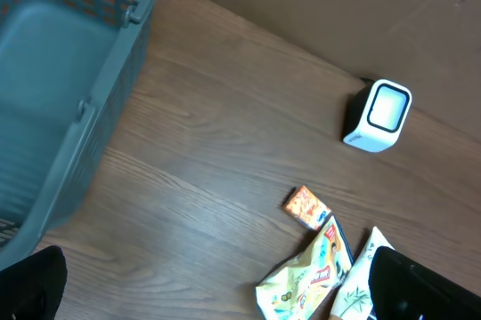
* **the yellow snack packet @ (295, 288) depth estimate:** 48cm.
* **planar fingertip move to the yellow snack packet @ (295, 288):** 14cm to the right / 33cm down.
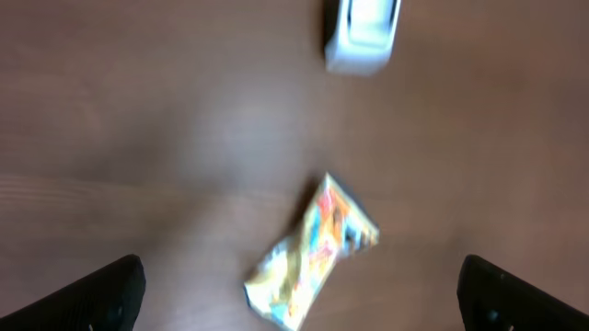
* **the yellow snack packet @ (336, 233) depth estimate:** 43cm.
